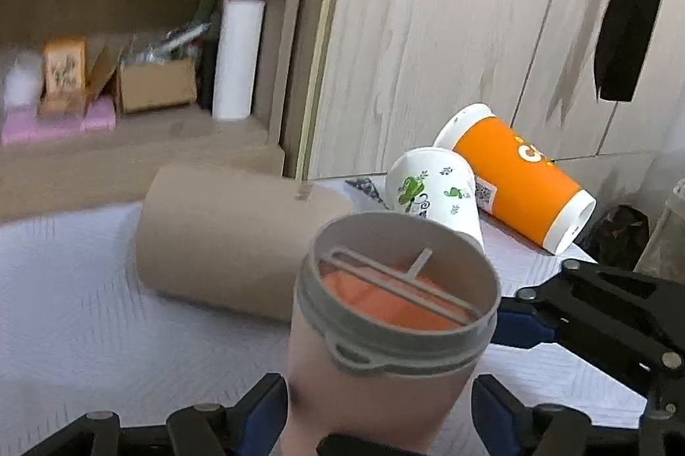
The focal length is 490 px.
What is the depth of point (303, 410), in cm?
15.2
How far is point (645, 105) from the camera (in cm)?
106.7
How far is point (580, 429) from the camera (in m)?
0.088
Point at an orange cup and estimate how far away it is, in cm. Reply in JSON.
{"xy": [520, 185], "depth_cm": 38.7}
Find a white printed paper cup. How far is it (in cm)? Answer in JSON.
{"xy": [428, 182], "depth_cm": 32.3}
